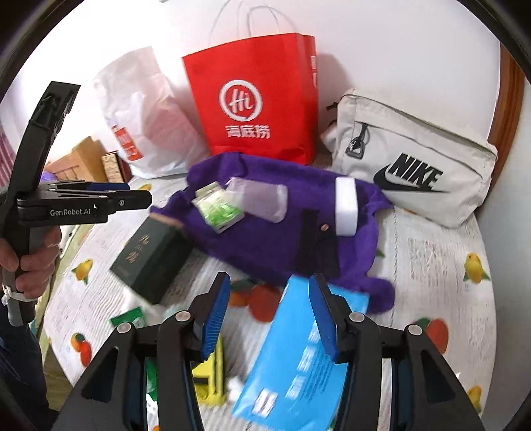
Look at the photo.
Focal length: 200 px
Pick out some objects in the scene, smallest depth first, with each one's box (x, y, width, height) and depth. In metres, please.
- yellow package: [192, 336, 34, 70], 0.170 m
- green and white packet: [110, 307, 37, 22], 0.212 m
- dark green box: [111, 217, 82, 87], 0.236 m
- white Nike bag: [323, 90, 174, 137], 0.237 m
- white plastic bag: [94, 47, 114, 131], 0.288 m
- purple cloth: [151, 153, 243, 160], 0.295 m
- red paper bag: [183, 33, 135, 131], 0.300 m
- green packet: [192, 182, 52, 51], 0.329 m

